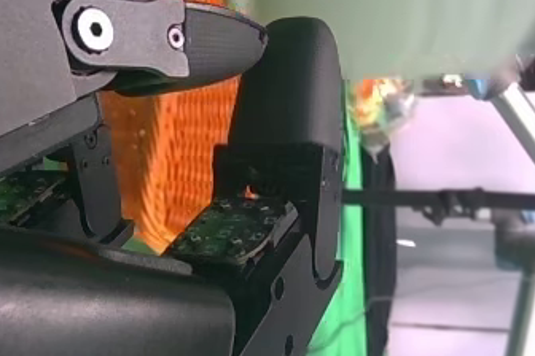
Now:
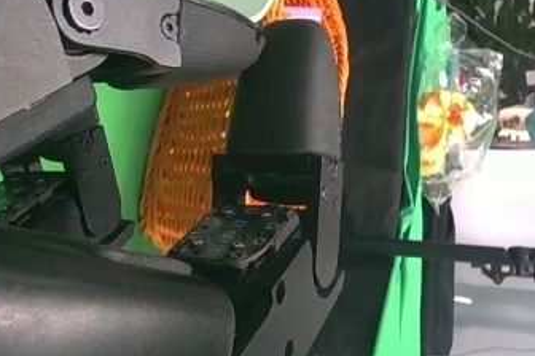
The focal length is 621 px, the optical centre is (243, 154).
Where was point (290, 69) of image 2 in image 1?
moved
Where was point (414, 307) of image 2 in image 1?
[356, 252]
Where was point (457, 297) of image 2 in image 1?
[400, 241]
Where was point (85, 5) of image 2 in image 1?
moved
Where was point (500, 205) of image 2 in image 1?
[440, 150]
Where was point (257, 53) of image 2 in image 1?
on the gripper
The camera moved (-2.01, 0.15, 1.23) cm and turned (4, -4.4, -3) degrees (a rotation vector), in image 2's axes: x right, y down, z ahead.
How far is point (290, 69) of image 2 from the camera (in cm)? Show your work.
Same point in image 1: it moved, so can't triangulate
Estimated depth ≈ 15.8 cm
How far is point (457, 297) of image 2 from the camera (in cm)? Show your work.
Same point in image 1: (400, 241)
Lens distortion: small
Corrected for the turn = (400, 241) rotated by (-4, 4.4, 3) degrees = (448, 298)
Shift in x = 448 − 457 = -9 px, too small to triangulate
Estimated depth ≈ 164.0 cm
